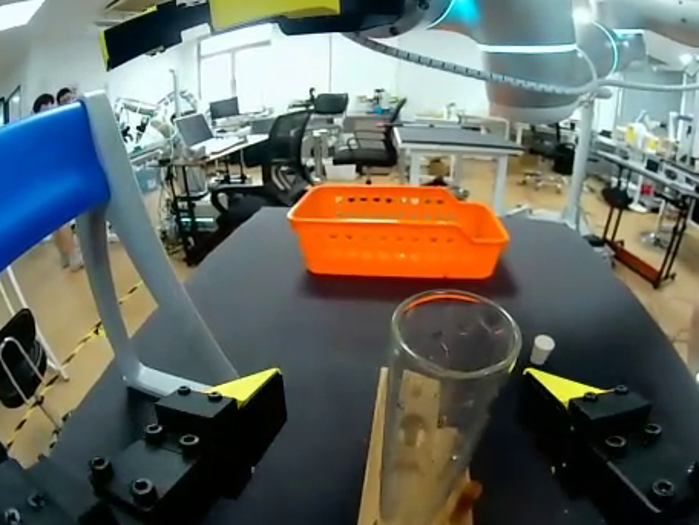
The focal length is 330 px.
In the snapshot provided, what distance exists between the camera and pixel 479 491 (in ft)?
0.423

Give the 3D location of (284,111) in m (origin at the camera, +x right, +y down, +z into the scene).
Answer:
(-1.164, -2.500, 4.985)

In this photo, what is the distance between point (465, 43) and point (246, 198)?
14.682ft

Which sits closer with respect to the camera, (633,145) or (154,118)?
(154,118)

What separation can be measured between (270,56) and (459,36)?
308.7 centimetres

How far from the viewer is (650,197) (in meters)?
2.820

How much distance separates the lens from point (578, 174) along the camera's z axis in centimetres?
189.4

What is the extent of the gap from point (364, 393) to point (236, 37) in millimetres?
6235

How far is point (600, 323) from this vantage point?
31.9 centimetres

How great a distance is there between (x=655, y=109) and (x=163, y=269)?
22.888ft

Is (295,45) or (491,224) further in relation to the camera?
(295,45)

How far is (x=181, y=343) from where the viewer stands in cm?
34.8

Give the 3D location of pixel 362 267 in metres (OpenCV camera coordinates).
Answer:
(0.018, 0.007, 0.442)

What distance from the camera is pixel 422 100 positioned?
14.761 feet

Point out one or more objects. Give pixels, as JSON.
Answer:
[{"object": "clear glass test tube", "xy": [446, 386]}]

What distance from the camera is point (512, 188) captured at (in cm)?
338.3

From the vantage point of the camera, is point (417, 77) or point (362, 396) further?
point (417, 77)

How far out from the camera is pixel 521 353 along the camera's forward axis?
30.1cm
